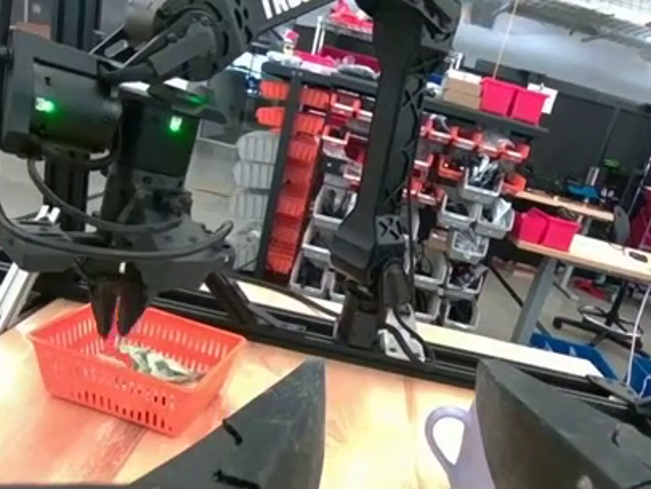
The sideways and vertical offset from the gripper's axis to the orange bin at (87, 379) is 22cm left and 16cm down.
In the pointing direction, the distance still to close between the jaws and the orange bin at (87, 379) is 27cm.
